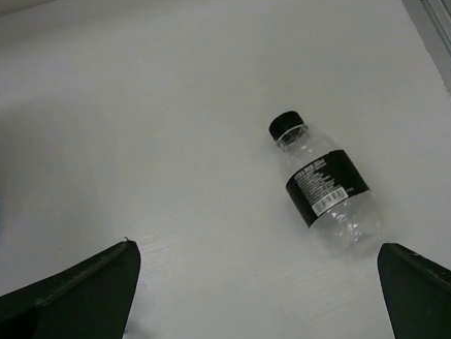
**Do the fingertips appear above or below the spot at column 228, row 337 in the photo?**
Above

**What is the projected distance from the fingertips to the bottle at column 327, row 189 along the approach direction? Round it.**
About 13 cm

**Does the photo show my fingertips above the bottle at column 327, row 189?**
No

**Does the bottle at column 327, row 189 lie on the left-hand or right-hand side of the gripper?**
Right

